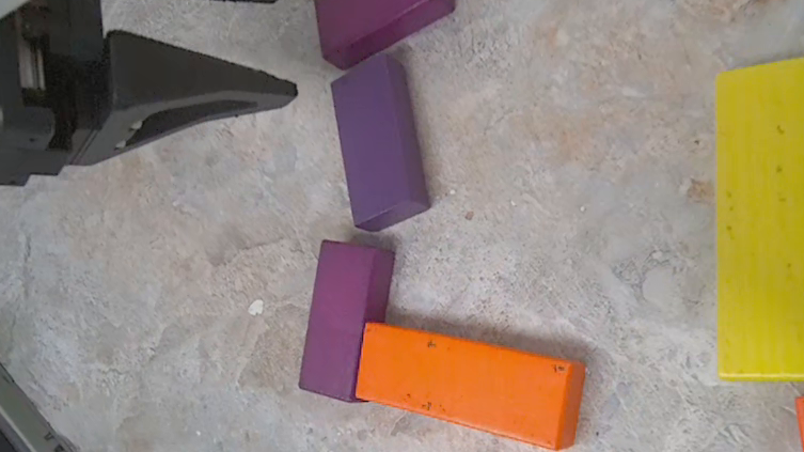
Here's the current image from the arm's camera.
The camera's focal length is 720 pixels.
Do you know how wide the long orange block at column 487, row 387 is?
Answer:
3 cm
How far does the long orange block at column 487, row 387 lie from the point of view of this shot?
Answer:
26 cm
